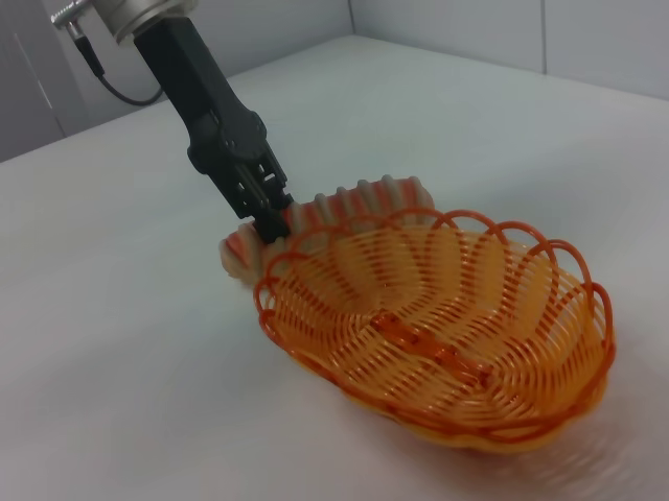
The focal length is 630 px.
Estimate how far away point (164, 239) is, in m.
0.527
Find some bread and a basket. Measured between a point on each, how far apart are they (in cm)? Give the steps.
Bread: pixel (356, 199), depth ≈ 42.2 cm
Basket: pixel (439, 335), depth ≈ 33.8 cm
Gap in the image plane ≈ 9.0 cm
Depth gap = 42.2 - 33.8 = 8.4 cm
Straight-line distance = √(gap in the image plane² + depth gap²) = √(9.0² + 8.4²) = 12.3 cm
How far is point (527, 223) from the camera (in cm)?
42.9
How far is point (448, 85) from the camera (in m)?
0.695
